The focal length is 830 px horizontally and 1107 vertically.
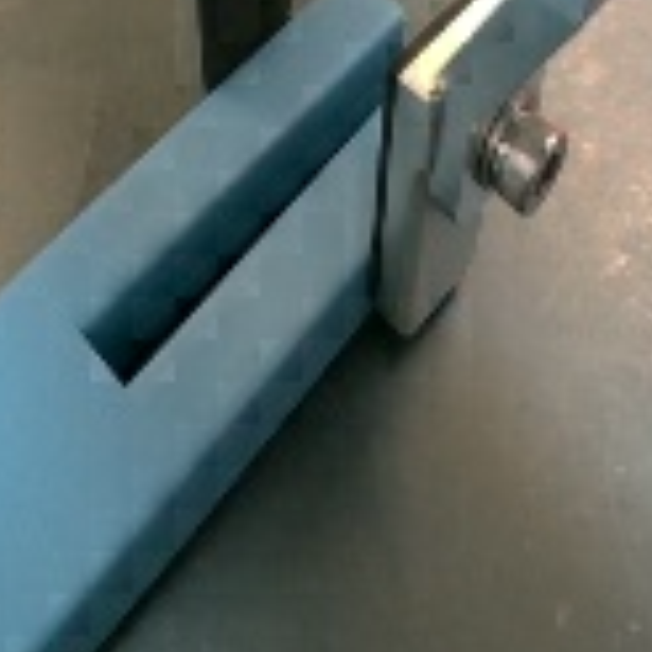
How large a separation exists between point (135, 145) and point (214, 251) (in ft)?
0.113

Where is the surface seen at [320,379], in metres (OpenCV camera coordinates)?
(-0.001, 0.007, 0.140)

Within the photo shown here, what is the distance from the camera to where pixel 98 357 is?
0.118m

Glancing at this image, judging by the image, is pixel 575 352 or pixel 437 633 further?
pixel 575 352

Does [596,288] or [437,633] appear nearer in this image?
[437,633]

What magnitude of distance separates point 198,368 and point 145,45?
0.073 m

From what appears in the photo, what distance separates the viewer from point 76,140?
0.159 meters

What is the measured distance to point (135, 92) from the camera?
165 millimetres

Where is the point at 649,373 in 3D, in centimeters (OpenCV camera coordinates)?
(5.5, 0.6, 14.3)

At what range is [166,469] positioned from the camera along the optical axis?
113 mm

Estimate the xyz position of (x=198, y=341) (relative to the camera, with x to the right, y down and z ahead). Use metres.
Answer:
(-0.019, 0.002, 0.121)

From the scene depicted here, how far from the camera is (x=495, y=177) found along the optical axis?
0.376ft

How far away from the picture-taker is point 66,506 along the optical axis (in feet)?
0.358

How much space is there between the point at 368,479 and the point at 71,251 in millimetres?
53

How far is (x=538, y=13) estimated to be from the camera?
0.111 m

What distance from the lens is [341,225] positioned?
0.131 m

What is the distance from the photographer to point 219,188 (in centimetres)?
13.3

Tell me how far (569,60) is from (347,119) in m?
0.053

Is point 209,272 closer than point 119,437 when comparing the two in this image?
No

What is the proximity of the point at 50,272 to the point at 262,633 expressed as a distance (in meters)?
0.051

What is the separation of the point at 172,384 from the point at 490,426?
0.053m
